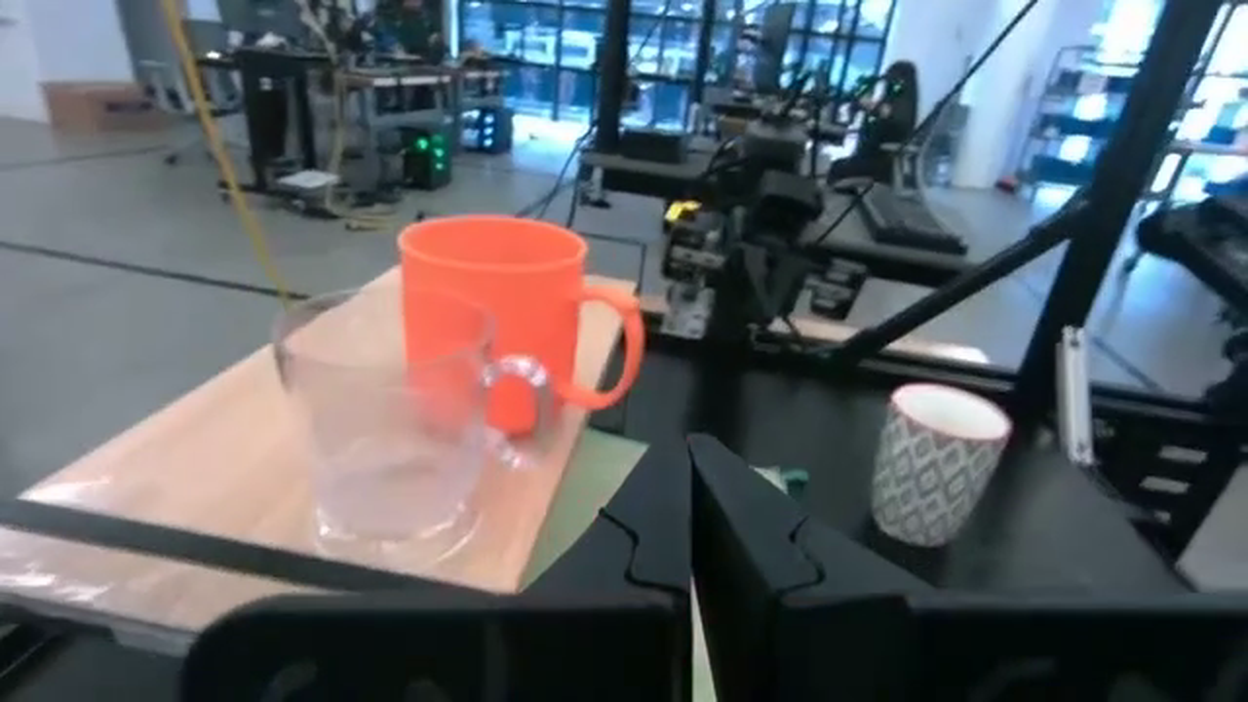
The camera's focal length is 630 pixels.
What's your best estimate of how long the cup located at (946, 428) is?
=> It's 12.8 cm long.
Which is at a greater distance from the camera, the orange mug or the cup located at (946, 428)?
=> The cup, by depth.
